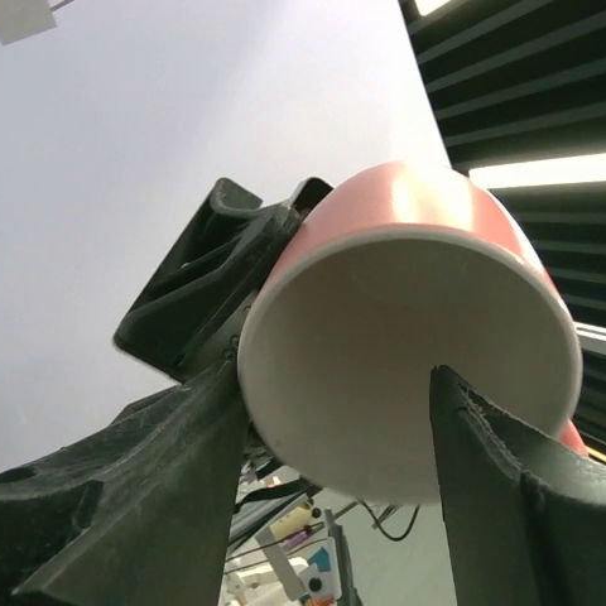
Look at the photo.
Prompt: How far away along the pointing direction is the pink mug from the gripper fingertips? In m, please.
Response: Around 0.044m to go.

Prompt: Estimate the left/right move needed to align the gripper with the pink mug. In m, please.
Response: Approximately 0.023m to the right.

